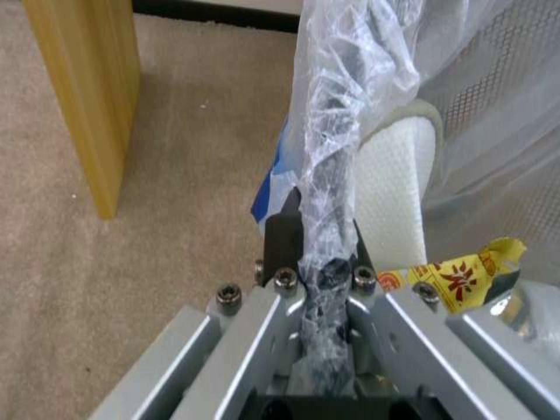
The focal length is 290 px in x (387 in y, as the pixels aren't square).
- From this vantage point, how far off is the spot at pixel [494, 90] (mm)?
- 174mm
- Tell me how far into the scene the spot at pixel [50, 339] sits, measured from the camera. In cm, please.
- 41.7cm
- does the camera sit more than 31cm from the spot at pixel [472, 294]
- no
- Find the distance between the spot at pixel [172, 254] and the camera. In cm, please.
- 51.8cm
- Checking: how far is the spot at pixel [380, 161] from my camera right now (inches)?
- 6.5in
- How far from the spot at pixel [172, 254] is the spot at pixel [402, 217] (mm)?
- 444mm
